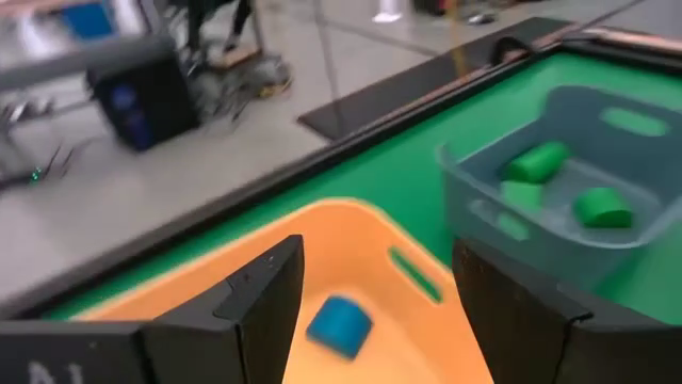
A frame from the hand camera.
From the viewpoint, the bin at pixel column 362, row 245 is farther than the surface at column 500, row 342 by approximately 17 centimeters.
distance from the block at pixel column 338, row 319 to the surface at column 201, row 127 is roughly 243 centimeters
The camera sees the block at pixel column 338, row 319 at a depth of 24 centimeters.
